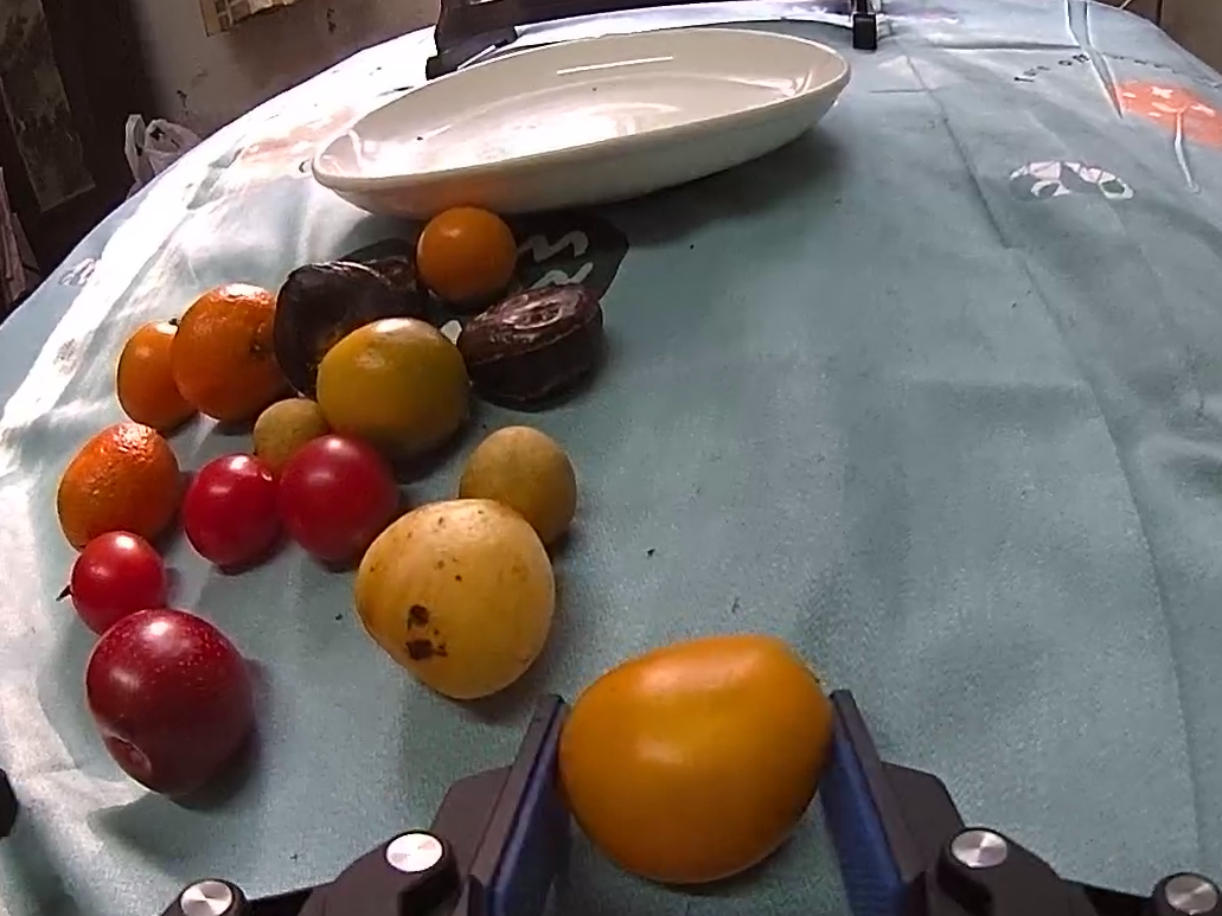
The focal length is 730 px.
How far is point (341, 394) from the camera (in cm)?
16.8
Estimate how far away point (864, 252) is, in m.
0.228
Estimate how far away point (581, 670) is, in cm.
14.1
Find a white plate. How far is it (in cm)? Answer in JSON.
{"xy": [613, 116], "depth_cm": 33.5}
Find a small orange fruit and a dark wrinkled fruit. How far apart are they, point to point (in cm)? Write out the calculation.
Small orange fruit: pixel (224, 367), depth ≈ 19.4 cm
Dark wrinkled fruit: pixel (533, 346), depth ≈ 18.3 cm
Difference in the image plane ≈ 10.9 cm
Depth difference = 19.4 - 18.3 = 1.1 cm
Straight-line distance = √(difference in the image plane² + depth difference²) = √(10.9² + 1.1²) = 11.0 cm
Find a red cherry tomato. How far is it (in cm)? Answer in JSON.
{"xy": [337, 486], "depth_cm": 15.4}
